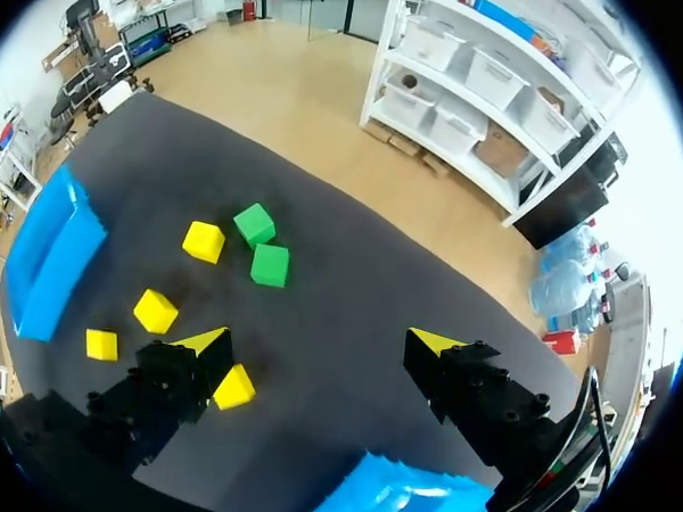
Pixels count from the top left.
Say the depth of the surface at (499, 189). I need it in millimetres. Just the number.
1101

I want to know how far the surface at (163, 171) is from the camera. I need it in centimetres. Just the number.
25.4

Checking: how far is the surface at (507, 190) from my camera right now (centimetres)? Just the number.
110.6

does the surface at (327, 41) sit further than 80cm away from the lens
Yes.

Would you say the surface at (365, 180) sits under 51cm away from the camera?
No.

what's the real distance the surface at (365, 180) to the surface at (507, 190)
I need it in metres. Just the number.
0.833

